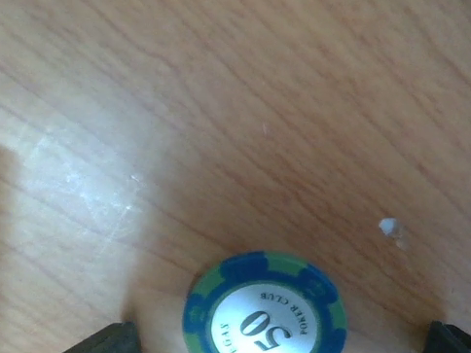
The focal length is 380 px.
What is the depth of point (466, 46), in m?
0.07
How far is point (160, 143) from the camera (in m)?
0.08
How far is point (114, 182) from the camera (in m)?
0.08
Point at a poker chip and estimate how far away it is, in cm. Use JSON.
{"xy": [265, 319], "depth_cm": 9.2}
